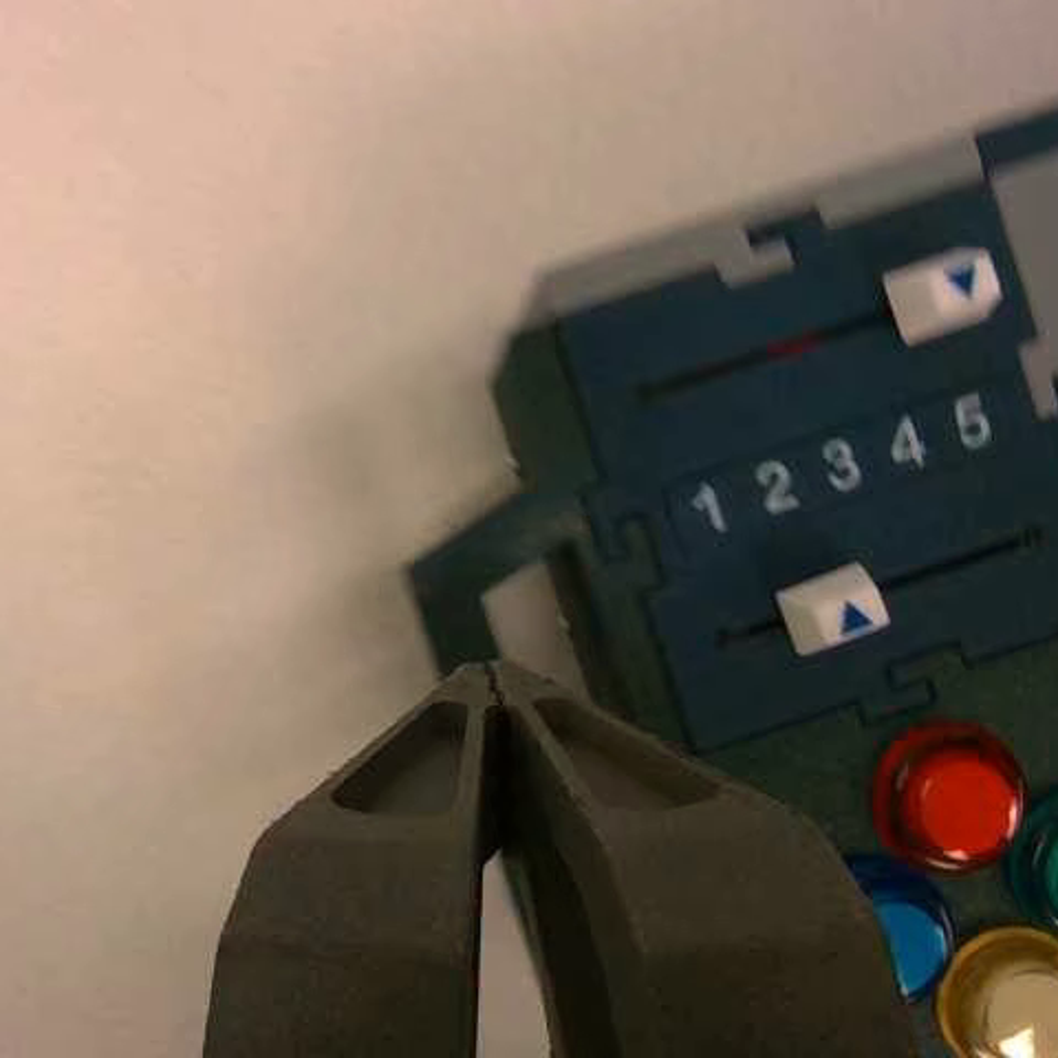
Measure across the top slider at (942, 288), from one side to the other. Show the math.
Physical size ≈ 1.6 cm
Opposite edges: (932, 255), (957, 331)
Apparent size = sqrt((957 - 932)^2 + (331 - 255)^2) = 80 px
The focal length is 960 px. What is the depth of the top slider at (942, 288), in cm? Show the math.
Distance from the camera = focal length * physical size / apparent size = 960 * 1.6 / 80 = 19.2 cm
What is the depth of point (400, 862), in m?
0.076
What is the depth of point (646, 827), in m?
0.079
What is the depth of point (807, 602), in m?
0.192
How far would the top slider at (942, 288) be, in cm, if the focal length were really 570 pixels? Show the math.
Distance from the camera = focal length * physical size / apparent size = 570 * 1.6 / 80 = 11.4 cm
